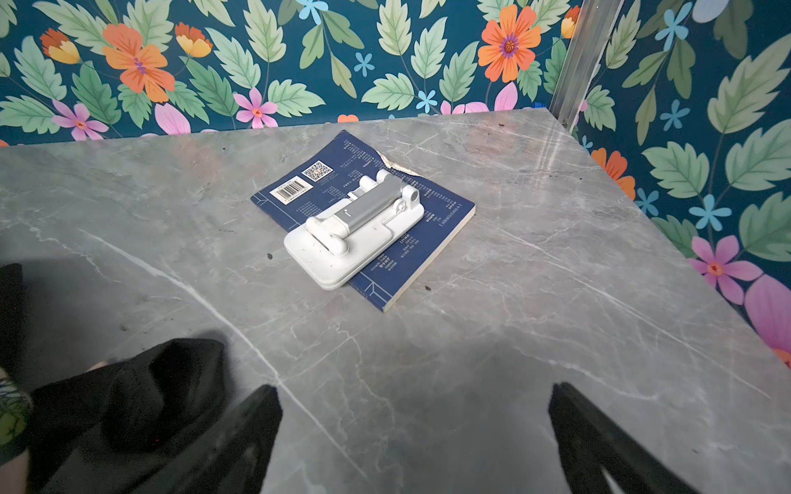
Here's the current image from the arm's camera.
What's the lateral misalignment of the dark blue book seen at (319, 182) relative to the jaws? Left: 9.4 centimeters.
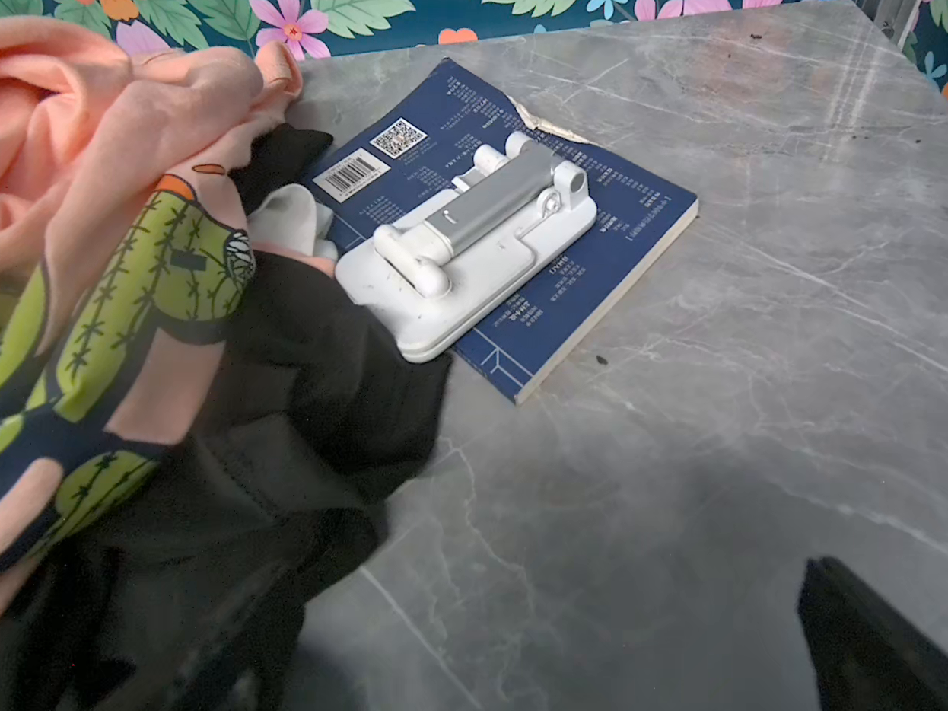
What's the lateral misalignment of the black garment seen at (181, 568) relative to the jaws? Left: 10.3 centimeters.
